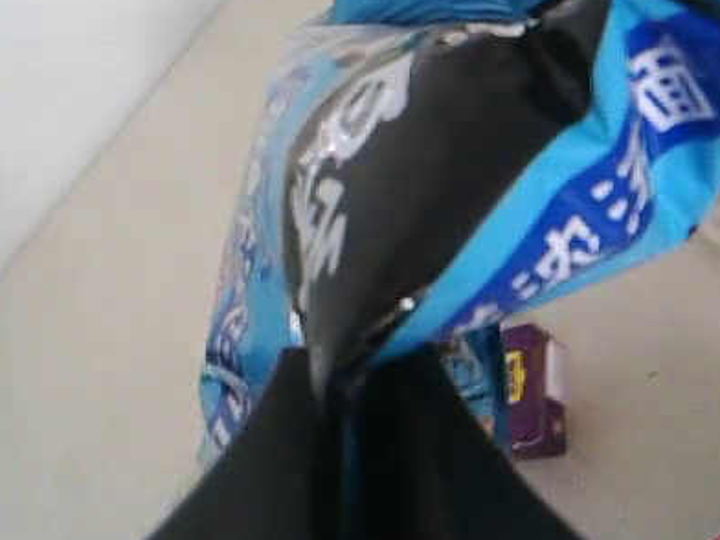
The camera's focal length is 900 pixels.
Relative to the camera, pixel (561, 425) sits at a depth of 41 centimetres.
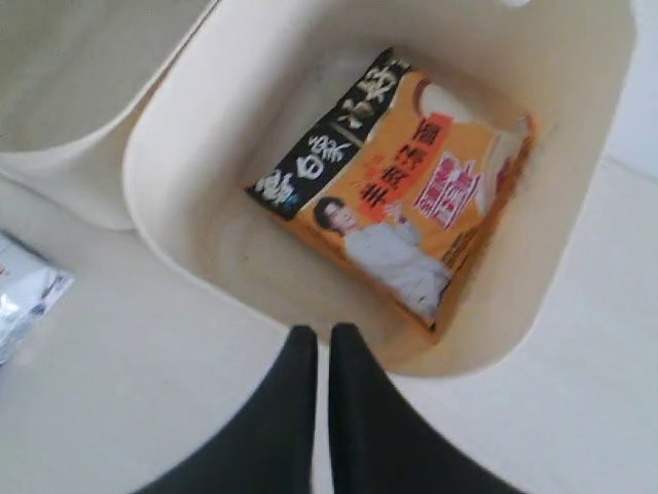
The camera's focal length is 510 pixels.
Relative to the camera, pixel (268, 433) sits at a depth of 7 centimetres.
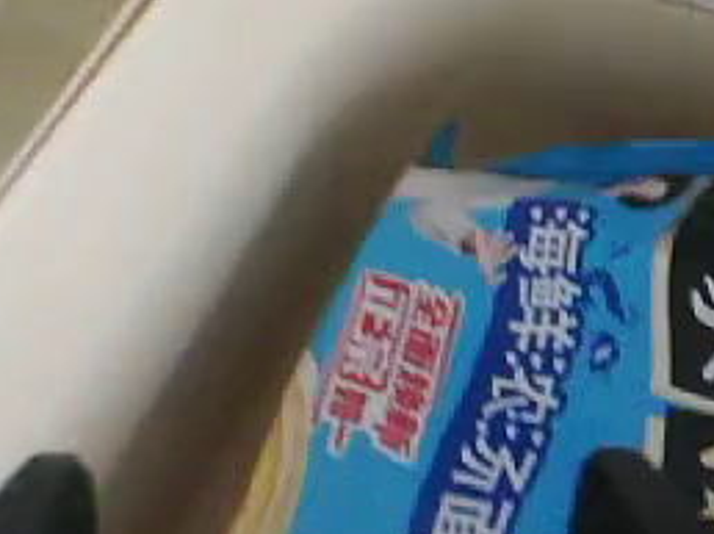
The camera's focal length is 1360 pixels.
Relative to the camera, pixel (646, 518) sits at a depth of 10 centimetres.
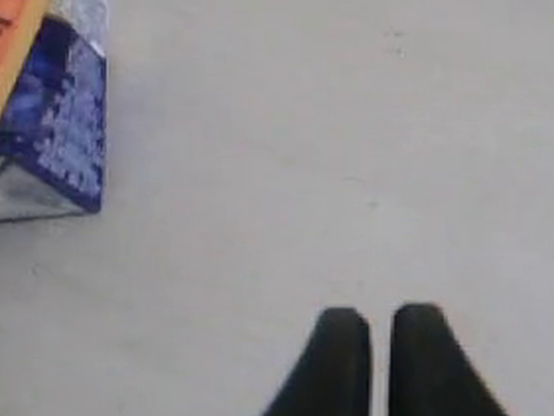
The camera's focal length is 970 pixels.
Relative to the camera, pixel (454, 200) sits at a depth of 23 centimetres.
